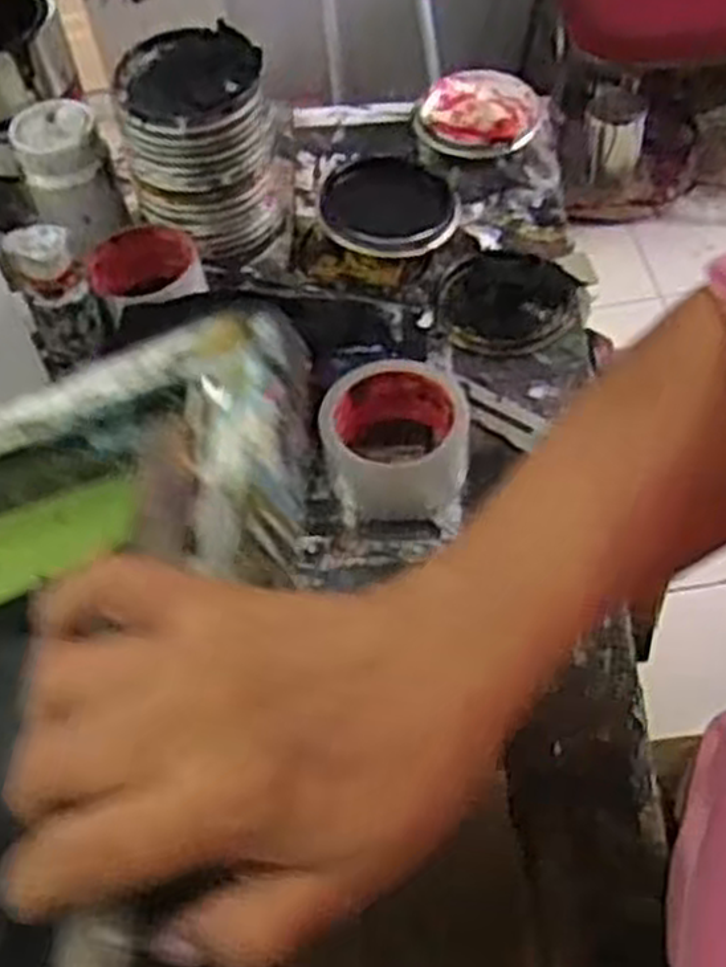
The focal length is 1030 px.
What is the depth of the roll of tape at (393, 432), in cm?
66.0
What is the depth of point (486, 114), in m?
0.868
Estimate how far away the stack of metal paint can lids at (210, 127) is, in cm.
74.0
